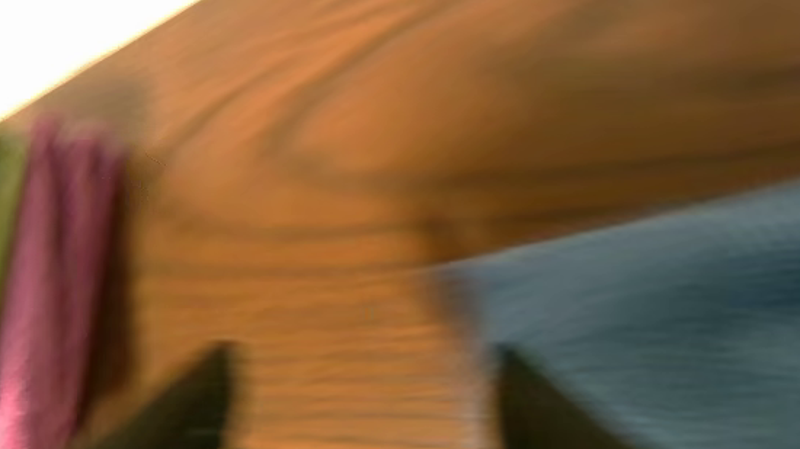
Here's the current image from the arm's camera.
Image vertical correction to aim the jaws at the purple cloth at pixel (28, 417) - Down.
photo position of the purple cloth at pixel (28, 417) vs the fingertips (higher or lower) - Lower.
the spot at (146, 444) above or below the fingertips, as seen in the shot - Below.
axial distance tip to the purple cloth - 0.049 meters.
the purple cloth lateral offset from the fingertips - Left by 0.123 meters.
